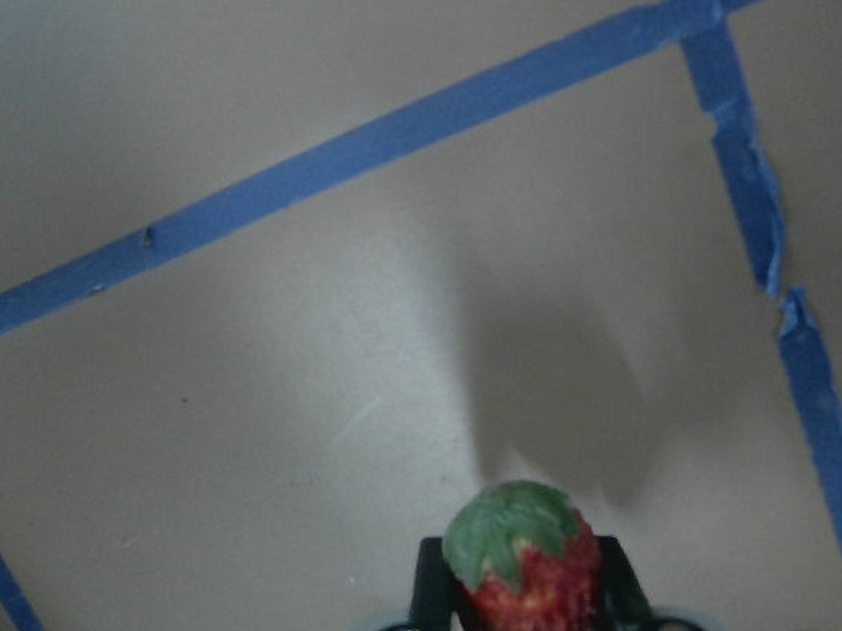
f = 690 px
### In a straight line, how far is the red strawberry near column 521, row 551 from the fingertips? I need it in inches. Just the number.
1.6

